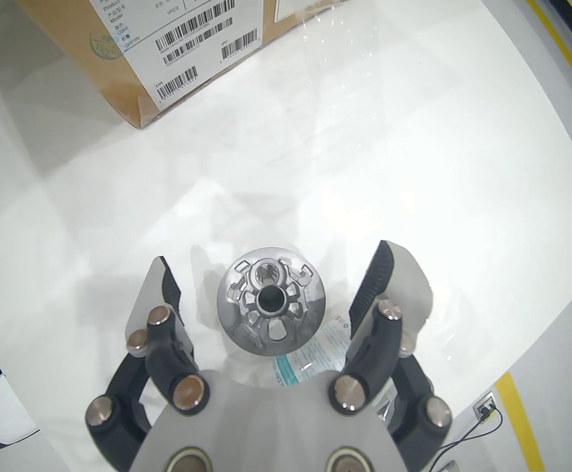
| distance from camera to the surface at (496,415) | 904 millimetres |
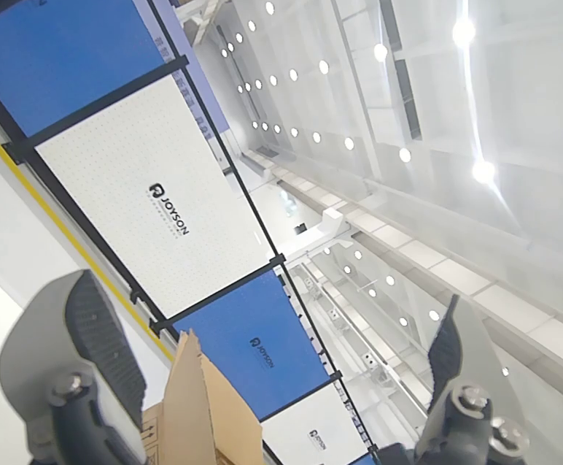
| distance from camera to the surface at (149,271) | 2565 millimetres |
